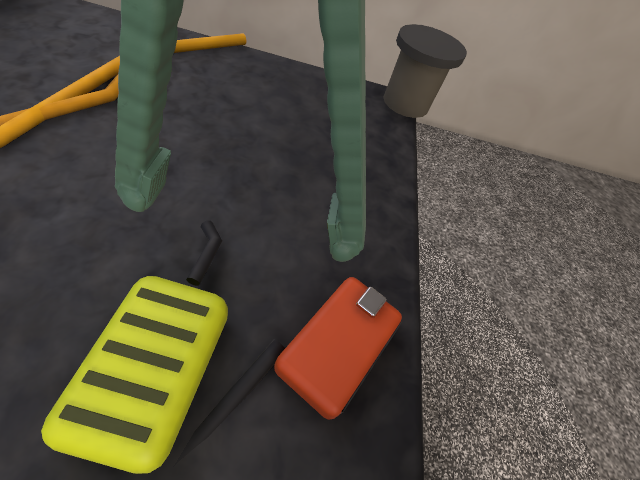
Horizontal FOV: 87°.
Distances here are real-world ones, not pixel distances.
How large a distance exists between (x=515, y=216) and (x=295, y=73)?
1486 millimetres

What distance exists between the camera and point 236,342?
36.1cm

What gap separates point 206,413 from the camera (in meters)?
0.318

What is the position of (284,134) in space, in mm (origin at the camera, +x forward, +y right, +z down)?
(579, -61, -182)

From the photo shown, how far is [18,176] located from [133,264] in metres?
0.205

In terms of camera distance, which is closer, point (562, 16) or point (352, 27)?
point (352, 27)

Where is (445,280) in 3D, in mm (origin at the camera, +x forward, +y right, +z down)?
(1396, 523, 169)

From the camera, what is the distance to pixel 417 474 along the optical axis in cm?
32.3

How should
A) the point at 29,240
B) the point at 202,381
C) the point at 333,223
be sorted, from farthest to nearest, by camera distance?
the point at 29,240, the point at 202,381, the point at 333,223

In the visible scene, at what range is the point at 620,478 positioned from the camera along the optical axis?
3.520ft

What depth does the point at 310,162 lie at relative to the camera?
55.0cm

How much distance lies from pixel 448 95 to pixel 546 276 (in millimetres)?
1098

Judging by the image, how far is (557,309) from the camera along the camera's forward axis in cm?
142.2

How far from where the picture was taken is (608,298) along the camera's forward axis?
1516 millimetres

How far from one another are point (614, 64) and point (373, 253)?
6.621 feet

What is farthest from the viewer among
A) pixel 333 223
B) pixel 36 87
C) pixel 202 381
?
pixel 36 87

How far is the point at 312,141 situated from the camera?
58.3cm

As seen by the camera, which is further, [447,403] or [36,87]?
[447,403]

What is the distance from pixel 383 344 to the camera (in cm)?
35.8

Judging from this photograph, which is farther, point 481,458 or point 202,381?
point 481,458

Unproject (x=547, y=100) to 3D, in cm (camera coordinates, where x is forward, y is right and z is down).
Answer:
(183.4, 124.7, -76.4)

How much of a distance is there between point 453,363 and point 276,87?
1.069 m

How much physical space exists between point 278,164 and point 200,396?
0.346m
